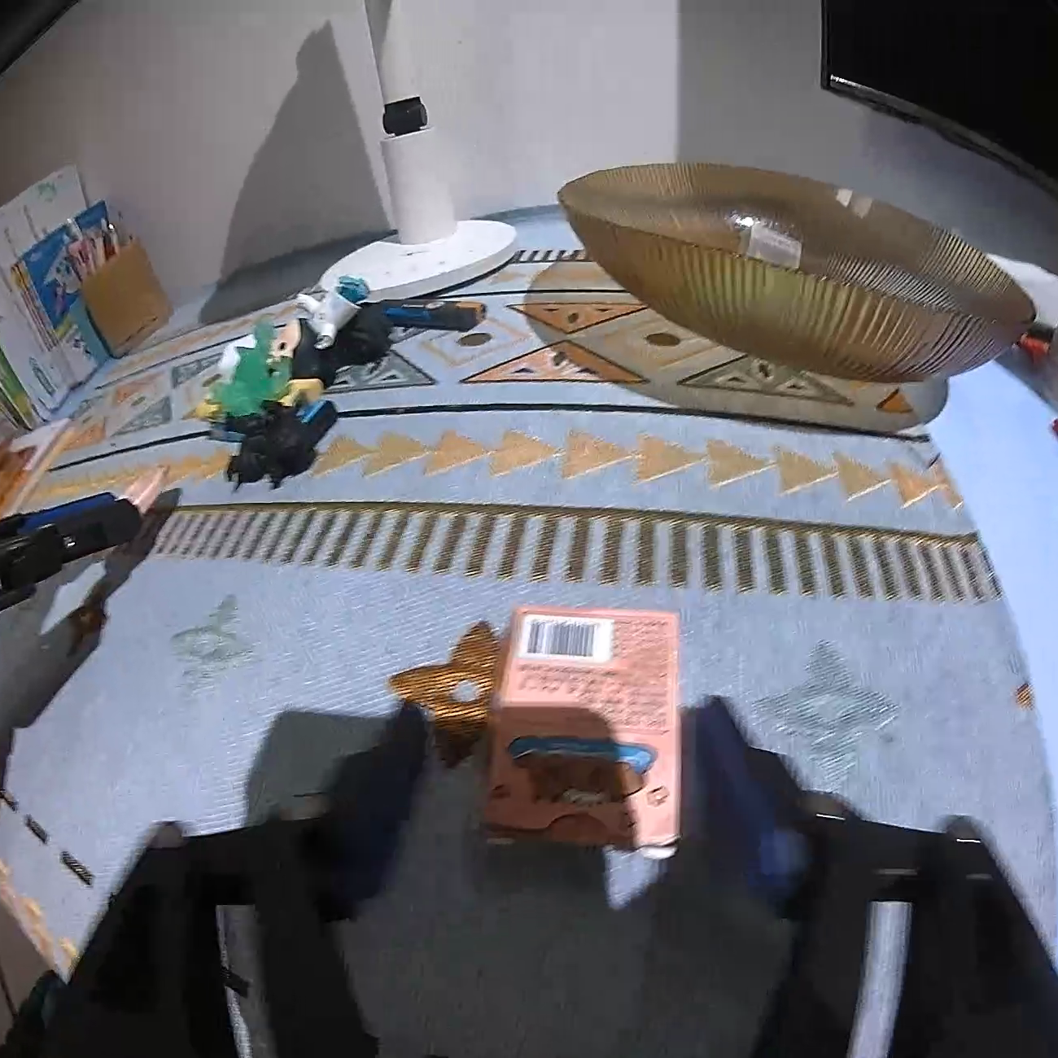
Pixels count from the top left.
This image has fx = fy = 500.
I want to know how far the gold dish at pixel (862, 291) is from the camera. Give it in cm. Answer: About 12.0 centimetres.
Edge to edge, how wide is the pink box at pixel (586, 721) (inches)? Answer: About 1.7 inches.
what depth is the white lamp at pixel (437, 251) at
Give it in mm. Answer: About 308 millimetres.
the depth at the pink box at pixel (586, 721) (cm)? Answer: About 11.1 centimetres.
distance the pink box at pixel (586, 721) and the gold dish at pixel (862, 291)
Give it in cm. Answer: About 15.4 centimetres.
